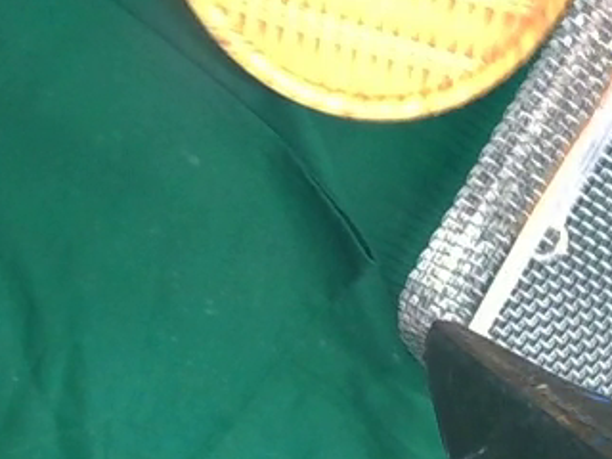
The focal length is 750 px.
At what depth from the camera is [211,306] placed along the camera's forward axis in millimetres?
309

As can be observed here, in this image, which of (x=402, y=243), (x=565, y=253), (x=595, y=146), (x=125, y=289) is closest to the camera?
(x=595, y=146)

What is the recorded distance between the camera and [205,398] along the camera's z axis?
12.45 inches

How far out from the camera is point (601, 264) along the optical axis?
369 millimetres

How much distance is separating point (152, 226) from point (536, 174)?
0.145 meters

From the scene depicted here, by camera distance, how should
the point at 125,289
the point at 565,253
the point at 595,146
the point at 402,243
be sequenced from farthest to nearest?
1. the point at 565,253
2. the point at 402,243
3. the point at 125,289
4. the point at 595,146

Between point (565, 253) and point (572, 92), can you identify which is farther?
point (565, 253)

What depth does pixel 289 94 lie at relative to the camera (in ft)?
0.931

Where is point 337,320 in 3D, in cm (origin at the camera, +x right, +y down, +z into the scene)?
(1.3, 3.9, 32.9)

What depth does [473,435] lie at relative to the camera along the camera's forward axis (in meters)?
0.128

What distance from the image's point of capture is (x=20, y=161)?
10.72 inches

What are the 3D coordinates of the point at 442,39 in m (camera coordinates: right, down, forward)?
(0.053, -0.075, 0.307)

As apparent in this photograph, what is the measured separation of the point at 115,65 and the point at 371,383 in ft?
0.579

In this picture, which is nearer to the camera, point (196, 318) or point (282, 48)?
point (282, 48)

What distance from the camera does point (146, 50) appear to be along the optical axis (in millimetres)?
280

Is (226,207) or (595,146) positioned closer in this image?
(595,146)

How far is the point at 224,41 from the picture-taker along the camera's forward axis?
0.270m

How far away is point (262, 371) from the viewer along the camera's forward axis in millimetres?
322

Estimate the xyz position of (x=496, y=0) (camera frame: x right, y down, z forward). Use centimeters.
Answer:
(7.5, -9.1, 31.1)

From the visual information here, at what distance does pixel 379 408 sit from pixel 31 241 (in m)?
0.171

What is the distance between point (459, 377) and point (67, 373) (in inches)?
8.01

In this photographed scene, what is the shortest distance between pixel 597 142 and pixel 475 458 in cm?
17.7

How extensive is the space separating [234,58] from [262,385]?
13.9 centimetres
